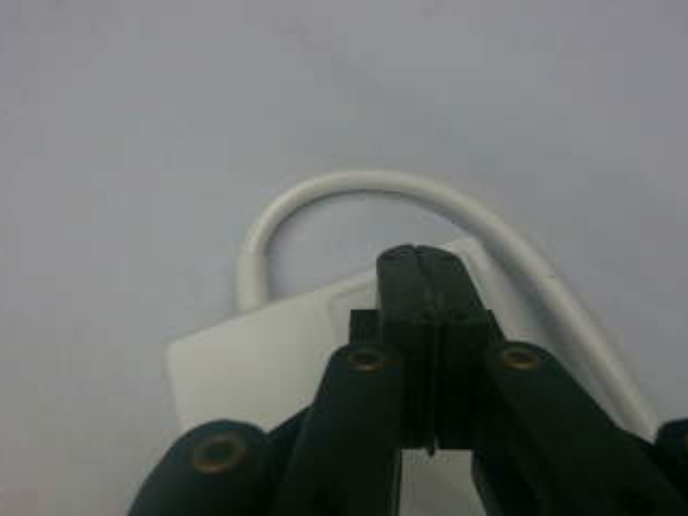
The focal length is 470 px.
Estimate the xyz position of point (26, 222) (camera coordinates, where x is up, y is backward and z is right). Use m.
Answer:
(0.012, -0.167, -0.109)

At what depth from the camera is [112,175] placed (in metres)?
0.169

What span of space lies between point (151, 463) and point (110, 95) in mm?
133

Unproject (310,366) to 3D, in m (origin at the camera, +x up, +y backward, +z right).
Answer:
(-0.026, -0.113, -0.008)

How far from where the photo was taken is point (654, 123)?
14.7 cm

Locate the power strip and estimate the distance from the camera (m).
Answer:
(252,360), 0.116 m

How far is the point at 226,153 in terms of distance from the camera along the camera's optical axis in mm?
166

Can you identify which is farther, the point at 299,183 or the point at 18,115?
the point at 18,115

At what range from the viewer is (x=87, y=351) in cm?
14.9

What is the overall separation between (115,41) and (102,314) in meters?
0.112

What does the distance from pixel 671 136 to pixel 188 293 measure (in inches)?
6.46

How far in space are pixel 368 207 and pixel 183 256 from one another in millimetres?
62

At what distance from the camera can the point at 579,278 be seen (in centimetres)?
13.4

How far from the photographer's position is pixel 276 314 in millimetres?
118

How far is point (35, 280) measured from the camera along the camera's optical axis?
159mm

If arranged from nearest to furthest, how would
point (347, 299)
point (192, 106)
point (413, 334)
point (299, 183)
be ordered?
point (413, 334), point (347, 299), point (299, 183), point (192, 106)

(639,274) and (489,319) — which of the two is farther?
(639,274)

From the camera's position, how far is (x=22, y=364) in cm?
15.0
